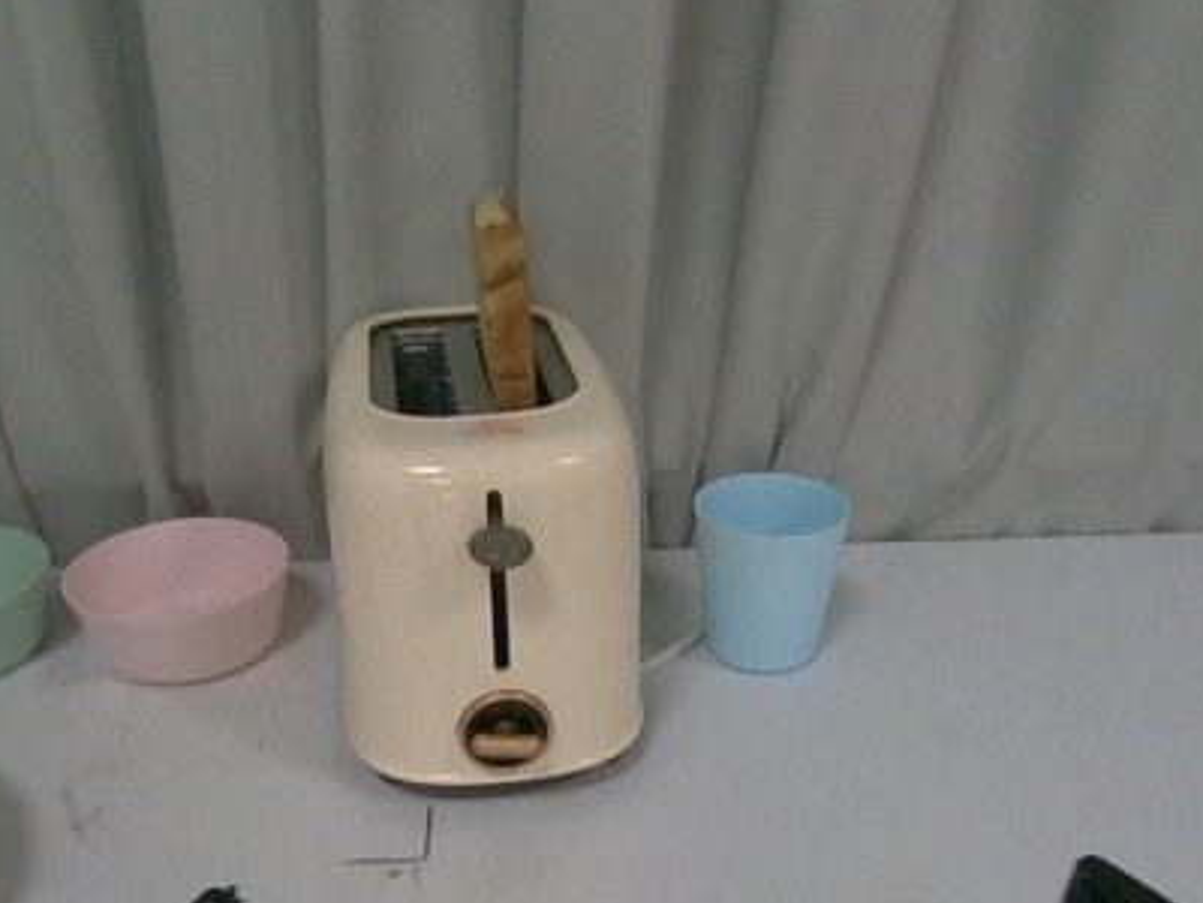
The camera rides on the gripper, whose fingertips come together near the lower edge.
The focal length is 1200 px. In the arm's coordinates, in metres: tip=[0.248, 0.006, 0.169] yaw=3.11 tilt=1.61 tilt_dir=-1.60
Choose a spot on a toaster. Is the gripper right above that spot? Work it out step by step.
Toaster: at (482, 522)
Going straight down, the gripper lands: below the picture
Offset right in the picture: about -0.020 m
Offset up in the picture: about 0.347 m
Picture right, in the arm's axes = (cos(yaw), sin(yaw)) = (cos(3.11), sin(3.11)) = (-1.000, 0.032)
Picture up, in the arm's axes = (-sin(yaw), cos(yaw)) = (-0.032, -1.000)
Move = offset right * picture right + offset up * picture up = -0.020 * (-1.000, 0.032) + 0.347 * (-0.032, -1.000) = (0.009, -0.348) m
Goal = tip + move = (0.248, 0.006) + (0.009, -0.348) = (0.257, -0.342) m
Length of the move = sqrt(0.009^2 + (-0.348)^2) = 0.348 m
Lined up (within 0.02 m)? 0.348 >= 0.02, so no
